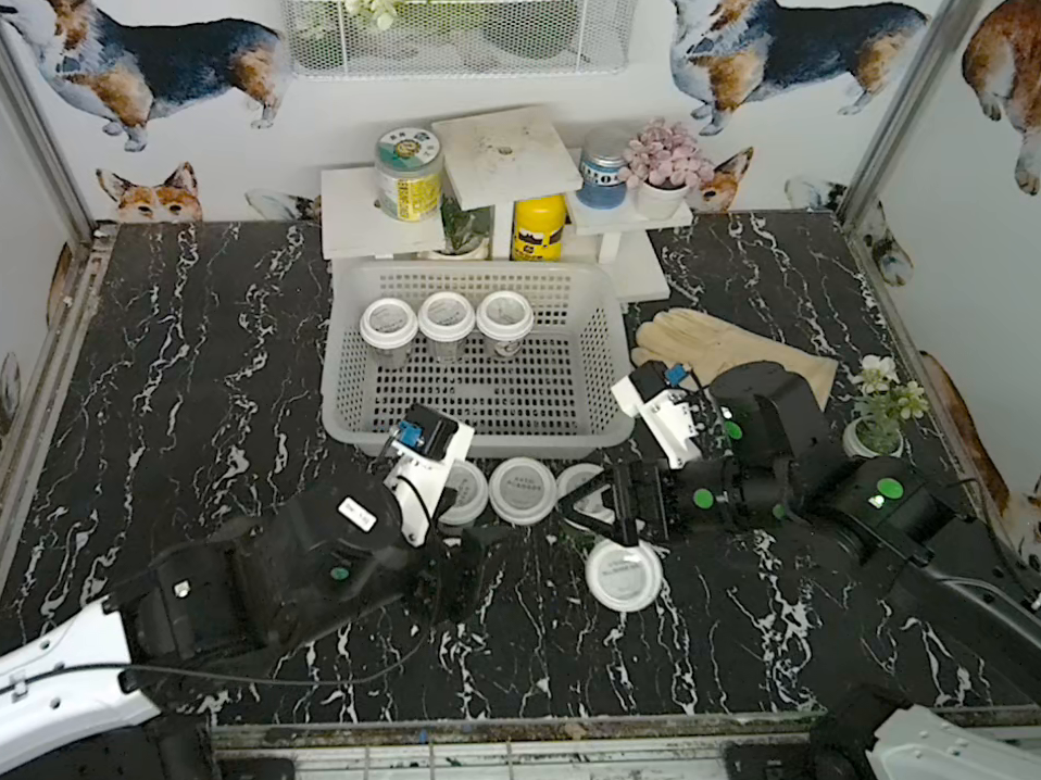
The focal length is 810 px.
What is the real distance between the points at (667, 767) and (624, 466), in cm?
34.9
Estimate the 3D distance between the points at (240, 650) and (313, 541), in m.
0.08
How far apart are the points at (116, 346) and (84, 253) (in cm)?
22.9
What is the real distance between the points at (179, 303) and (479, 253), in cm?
43.2
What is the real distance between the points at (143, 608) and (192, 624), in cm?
3.3
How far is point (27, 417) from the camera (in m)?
1.08
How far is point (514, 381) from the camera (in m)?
1.05
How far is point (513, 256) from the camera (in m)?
1.15
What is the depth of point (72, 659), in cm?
45.5
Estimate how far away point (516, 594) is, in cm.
87.9
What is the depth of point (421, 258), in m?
1.11
